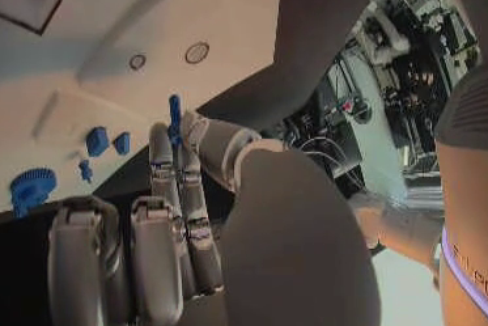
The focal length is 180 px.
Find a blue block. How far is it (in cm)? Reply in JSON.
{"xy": [98, 142], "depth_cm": 13.8}
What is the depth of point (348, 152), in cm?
123.3
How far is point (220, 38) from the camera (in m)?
0.133
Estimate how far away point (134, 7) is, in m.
0.072
